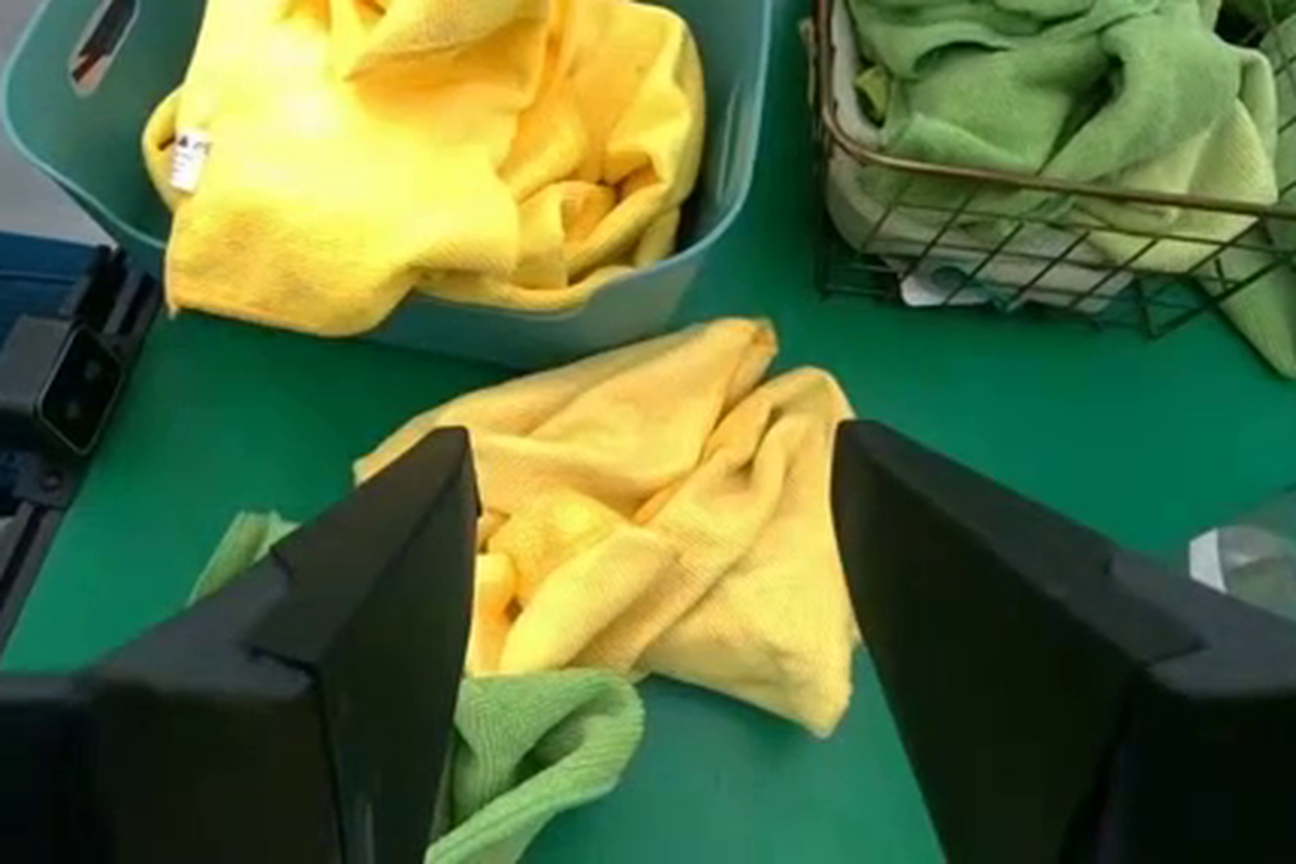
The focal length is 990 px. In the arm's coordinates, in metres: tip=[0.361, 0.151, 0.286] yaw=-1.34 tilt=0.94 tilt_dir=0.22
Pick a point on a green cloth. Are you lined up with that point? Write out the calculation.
Green cloth: at (548, 726)
Where the gripper would land if lowered vertically: (582, 777)
Error right in the picture ≈ -0.011 m
Error up in the picture ≈ 0.015 m
Picture right, in the arm's axes = (cos(yaw), sin(yaw)) = (cos(-1.34), sin(-1.34)) = (0.229, -0.973)
Picture up, in the arm's axes = (-sin(yaw), cos(yaw)) = (0.973, 0.229)
Move = error right × picture right + error up × picture up = -0.011 × (0.229, -0.973) + 0.015 × (0.973, 0.229) = (0.012, 0.014) m
Goal = tip + move = (0.361, 0.151) + (0.012, 0.014) = (0.373, 0.165) m
Length of the move = √(0.012² + 0.014²) = 0.018 m
Lined up (within 0.02 m)? 0.018 < 0.02, so yes
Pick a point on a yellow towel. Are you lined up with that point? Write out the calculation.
Yellow towel: at (427, 125)
Where the gripper would land if lowered vertically: (582, 777)
Error right in the picture ≈ -0.053 m
Error up in the picture ≈ 0.197 m
Picture right, in the arm's axes = (cos(yaw), sin(yaw)) = (cos(-1.34), sin(-1.34)) = (0.229, -0.973)
Picture up, in the arm's axes = (-sin(yaw), cos(yaw)) = (0.973, 0.229)
Move = error right × picture right + error up × picture up = -0.053 × (0.229, -0.973) + 0.197 × (0.973, 0.229) = (0.180, 0.097) m
Goal = tip + move = (0.361, 0.151) + (0.180, 0.097) = (0.541, 0.248) m
Length of the move = √(0.180² + 0.097²) = 0.204 m
Lined up (within 0.02 m)? 0.204 ≥ 0.02, so no
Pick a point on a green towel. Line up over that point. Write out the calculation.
Green towel: at (1058, 67)
Where the gripper would land if lowered vertically: (582, 777)
Error right in the picture ≈ 0.181 m
Error up in the picture ≈ 0.235 m
Picture right, in the arm's axes = (cos(yaw), sin(yaw)) = (cos(-1.34), sin(-1.34)) = (0.229, -0.973)
Picture up, in the arm's axes = (-sin(yaw), cos(yaw)) = (0.973, 0.229)
Move = error right × picture right + error up × picture up = 0.181 × (0.229, -0.973) + 0.235 × (0.973, 0.229) = (0.270, -0.122) m
Goal = tip + move = (0.361, 0.151) + (0.270, -0.122) = (0.631, 0.029) m
Length of the move = √(0.270² + (-0.122)²) = 0.296 m
Lined up before moving (within 0.02 m)? 0.296 ≥ 0.02, so no
